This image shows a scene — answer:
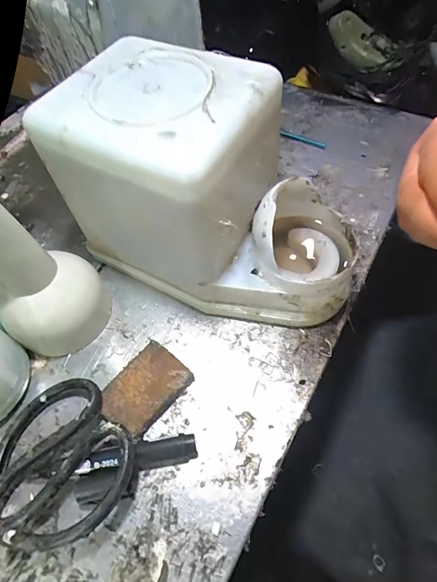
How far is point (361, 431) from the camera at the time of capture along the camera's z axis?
18.15 inches

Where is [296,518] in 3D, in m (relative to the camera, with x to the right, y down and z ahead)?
(0.099, 0.287, 0.450)

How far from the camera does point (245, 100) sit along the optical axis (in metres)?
0.234

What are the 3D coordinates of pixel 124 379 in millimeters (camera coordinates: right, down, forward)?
(-77, 72, 292)

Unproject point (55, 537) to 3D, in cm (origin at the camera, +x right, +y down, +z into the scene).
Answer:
(-10.3, 15.7, 22.6)

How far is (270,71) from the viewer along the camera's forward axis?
25.1cm

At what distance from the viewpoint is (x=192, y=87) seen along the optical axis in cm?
24.6

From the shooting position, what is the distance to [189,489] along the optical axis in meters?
0.259

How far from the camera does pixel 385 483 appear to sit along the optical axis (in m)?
0.425

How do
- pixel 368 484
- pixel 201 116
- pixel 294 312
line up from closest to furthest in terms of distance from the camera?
1. pixel 201 116
2. pixel 294 312
3. pixel 368 484

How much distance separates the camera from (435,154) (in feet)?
0.635

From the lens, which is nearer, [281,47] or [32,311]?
[32,311]

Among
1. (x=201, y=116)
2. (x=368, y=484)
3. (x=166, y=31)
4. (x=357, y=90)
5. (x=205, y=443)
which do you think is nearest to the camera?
(x=201, y=116)

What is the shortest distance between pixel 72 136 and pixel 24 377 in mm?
195

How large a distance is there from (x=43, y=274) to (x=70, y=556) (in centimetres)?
19.7

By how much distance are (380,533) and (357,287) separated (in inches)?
11.44

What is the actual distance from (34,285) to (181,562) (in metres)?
0.219

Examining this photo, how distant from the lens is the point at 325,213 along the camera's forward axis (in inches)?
12.26

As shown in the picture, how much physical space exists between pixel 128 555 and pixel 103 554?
0.017 meters

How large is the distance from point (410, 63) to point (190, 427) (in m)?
0.528

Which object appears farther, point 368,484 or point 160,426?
point 368,484

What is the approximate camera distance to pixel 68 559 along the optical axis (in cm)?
24.0

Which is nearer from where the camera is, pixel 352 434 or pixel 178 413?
pixel 178 413
